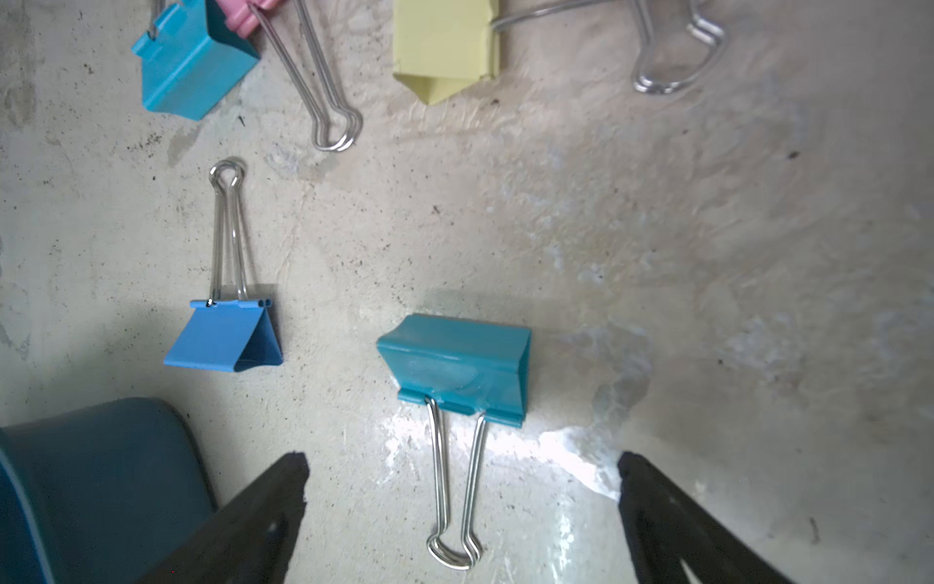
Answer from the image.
(1) How far away is the loose teal clip at (455,362) from the hand's fingertips (centimeters)?
Solution: 3.1
